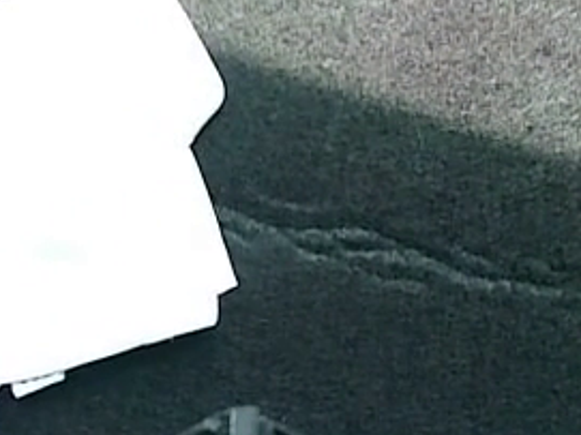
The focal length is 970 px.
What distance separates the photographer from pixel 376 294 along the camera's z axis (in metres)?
0.265

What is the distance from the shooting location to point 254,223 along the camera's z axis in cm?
26.2

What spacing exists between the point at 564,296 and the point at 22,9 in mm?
159

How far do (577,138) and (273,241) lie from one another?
87mm

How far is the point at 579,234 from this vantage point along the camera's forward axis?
26.6 cm

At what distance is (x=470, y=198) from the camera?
26.4 cm

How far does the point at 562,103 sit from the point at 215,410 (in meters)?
0.126

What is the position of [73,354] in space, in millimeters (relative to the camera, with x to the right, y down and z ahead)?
(-56, 35, 252)

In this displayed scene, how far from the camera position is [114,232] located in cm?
24.8

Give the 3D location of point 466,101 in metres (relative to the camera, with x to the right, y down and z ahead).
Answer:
(0.047, -0.031, 0.261)

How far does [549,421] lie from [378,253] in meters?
0.069

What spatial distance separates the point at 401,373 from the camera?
0.266 m

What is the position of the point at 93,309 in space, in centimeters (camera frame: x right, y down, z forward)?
(-5.0, 2.4, 25.0)

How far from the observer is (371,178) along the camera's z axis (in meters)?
0.262

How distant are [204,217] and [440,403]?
8.3 centimetres

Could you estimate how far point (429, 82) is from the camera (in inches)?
10.25

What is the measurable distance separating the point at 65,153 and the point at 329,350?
86mm

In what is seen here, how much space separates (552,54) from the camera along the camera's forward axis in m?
0.261
